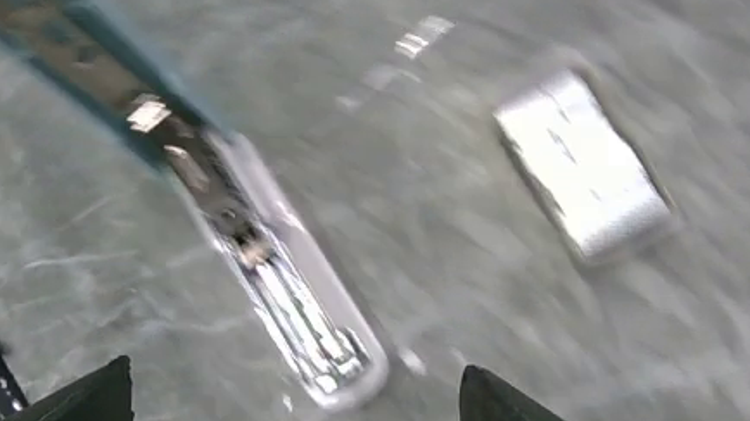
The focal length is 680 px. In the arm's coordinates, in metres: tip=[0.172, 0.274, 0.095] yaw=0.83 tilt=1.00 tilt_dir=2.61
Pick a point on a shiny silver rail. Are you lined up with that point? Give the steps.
Shiny silver rail: at (272, 278)
Spot straight below the gripper: (382, 376)
Gap right in the picture ≈ -0.040 m
Gap up in the picture ≈ 0.034 m
Picture right, in the arm's axes = (cos(yaw), sin(yaw)) = (cos(0.83), sin(0.83)) = (0.675, 0.738)
Picture up, in the arm's axes = (-sin(yaw), cos(yaw)) = (-0.738, 0.675)
Move = gap right · picture right + gap up · picture up = -0.040 · (0.675, 0.738) + 0.034 · (-0.738, 0.675) = (-0.052, -0.007) m
New position = tip + move = (0.172, 0.274) + (-0.052, -0.007) = (0.120, 0.267) m
Distance to move = √((-0.052)² + (-0.007)²) = 0.052 m
Lined up (within 0.02 m)? 0.052 ≥ 0.02, so no
